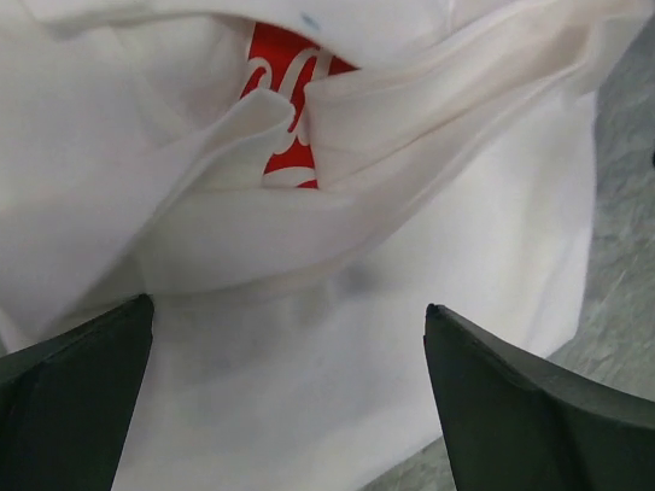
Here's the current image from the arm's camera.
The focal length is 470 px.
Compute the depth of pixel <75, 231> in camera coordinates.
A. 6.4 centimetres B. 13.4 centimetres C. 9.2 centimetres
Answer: B
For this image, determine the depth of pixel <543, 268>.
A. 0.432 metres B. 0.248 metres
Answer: B
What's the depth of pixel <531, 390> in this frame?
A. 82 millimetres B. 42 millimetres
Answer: A
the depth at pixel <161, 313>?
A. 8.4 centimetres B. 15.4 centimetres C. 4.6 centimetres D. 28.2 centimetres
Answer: B
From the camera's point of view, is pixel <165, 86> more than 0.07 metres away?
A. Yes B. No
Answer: A
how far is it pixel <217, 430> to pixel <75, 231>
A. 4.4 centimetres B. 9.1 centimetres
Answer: B
